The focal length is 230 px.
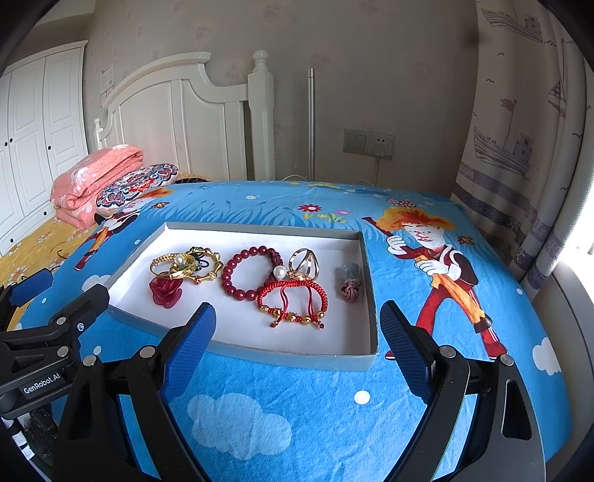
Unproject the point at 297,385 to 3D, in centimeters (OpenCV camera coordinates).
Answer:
(-0.1, 11.1, 15.7)

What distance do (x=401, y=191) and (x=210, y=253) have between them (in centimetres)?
44.0

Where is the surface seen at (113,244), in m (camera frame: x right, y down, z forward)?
(-0.344, -0.002, 0.323)

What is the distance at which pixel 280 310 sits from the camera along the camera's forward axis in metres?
0.208

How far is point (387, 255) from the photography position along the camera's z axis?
0.294 meters

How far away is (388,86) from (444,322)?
72.9 centimetres

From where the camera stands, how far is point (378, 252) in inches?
11.83

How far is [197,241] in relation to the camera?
30.4cm

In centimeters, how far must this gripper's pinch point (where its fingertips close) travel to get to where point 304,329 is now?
8.3

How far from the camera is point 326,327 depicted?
201mm

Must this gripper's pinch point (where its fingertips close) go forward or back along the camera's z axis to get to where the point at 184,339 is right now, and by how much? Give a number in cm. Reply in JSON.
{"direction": "back", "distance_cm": 5.3}

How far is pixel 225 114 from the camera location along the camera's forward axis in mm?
764

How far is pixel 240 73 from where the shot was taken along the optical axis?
27.54 inches

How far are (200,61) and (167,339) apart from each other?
105.2 cm

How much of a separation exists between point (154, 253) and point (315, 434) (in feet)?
0.977

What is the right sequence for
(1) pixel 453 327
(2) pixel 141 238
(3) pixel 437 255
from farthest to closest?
(2) pixel 141 238, (3) pixel 437 255, (1) pixel 453 327

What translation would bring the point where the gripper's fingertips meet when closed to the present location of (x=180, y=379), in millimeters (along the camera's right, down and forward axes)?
(-46, 15, -62)

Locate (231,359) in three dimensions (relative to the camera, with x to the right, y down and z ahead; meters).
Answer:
(-0.058, 0.099, 0.175)

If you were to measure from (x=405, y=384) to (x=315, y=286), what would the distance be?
0.408 feet

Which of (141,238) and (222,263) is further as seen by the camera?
(141,238)

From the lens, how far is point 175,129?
2.858ft

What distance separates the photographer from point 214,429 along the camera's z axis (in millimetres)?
120

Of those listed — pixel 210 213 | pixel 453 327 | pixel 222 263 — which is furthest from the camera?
pixel 210 213

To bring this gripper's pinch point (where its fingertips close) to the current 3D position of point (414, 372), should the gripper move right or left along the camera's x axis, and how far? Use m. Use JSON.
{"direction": "right", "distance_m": 0.042}

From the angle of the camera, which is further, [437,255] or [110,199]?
[110,199]

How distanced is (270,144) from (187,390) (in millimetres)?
813

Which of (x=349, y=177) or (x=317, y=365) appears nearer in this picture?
(x=317, y=365)
